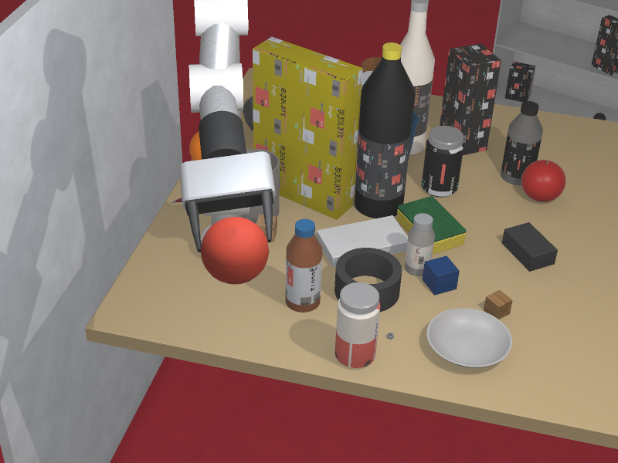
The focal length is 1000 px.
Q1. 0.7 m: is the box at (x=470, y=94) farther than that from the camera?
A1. Yep

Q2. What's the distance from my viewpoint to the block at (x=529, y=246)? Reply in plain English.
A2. The block at (x=529, y=246) is at a depth of 1.64 m.

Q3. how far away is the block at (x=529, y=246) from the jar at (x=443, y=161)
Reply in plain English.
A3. distance from the jar at (x=443, y=161) to the block at (x=529, y=246) is roughly 0.22 m

